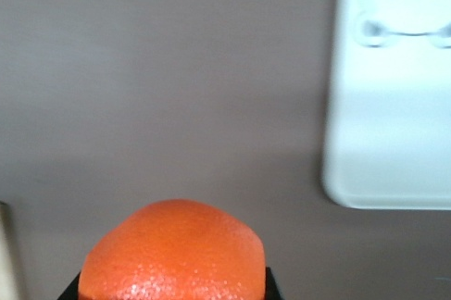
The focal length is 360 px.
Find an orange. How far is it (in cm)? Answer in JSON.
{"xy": [171, 287], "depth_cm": 11.4}
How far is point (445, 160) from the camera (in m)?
0.350
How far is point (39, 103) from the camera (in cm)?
35.3
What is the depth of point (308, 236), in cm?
37.5
